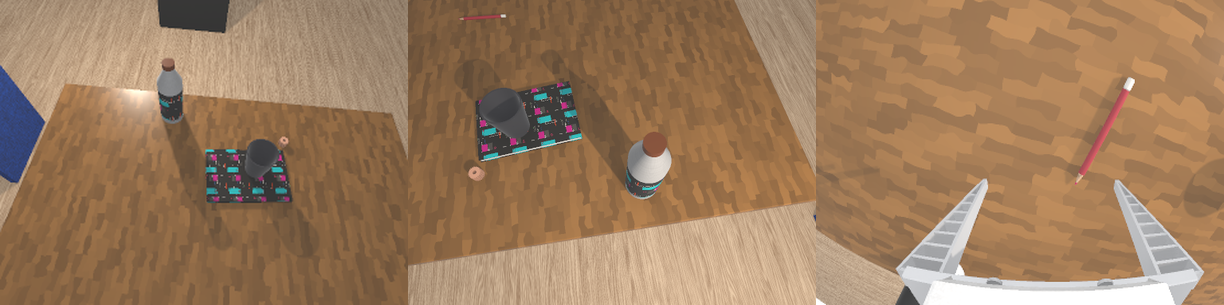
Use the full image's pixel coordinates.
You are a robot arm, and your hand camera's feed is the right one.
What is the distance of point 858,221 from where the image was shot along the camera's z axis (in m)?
0.318

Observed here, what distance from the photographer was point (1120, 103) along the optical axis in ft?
0.681

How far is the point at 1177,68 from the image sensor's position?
0.634ft

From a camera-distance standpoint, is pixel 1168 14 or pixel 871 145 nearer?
pixel 1168 14

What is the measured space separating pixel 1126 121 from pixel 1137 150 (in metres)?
0.035

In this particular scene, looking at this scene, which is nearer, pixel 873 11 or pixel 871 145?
pixel 873 11

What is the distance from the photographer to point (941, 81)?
22.4 cm

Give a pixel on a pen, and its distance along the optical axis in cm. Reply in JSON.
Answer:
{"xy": [1105, 128], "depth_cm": 21.9}

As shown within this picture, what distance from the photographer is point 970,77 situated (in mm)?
220

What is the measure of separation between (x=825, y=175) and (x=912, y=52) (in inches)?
9.76

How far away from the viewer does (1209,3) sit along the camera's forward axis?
159 mm

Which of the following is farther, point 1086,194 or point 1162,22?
point 1086,194

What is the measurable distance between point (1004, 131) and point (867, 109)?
167 millimetres

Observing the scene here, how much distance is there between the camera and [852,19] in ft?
0.667

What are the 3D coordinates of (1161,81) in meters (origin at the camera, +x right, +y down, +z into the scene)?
(0.137, -0.070, 0.201)

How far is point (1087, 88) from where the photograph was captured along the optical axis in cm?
21.3

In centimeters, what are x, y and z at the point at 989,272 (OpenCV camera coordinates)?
(-4.8, 17.4, 32.2)

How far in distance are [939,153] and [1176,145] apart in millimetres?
257
